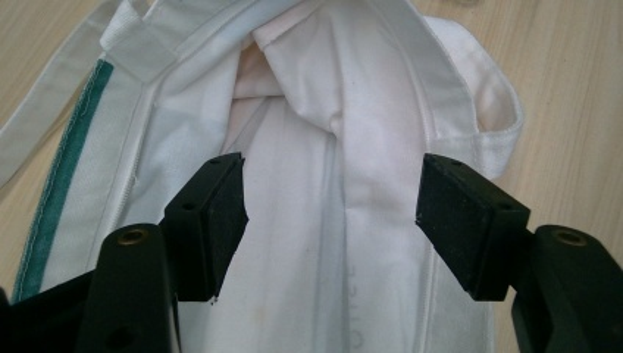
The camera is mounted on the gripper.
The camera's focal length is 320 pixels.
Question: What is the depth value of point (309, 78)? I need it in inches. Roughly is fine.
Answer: It's roughly 8 in from the lens.

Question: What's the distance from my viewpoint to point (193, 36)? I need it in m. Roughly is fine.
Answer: The depth is 0.17 m.

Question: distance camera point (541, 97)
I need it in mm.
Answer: 212 mm from the camera.

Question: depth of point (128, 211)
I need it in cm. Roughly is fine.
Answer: That's 17 cm.

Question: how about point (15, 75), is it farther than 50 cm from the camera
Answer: nope

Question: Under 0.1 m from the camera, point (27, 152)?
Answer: nope

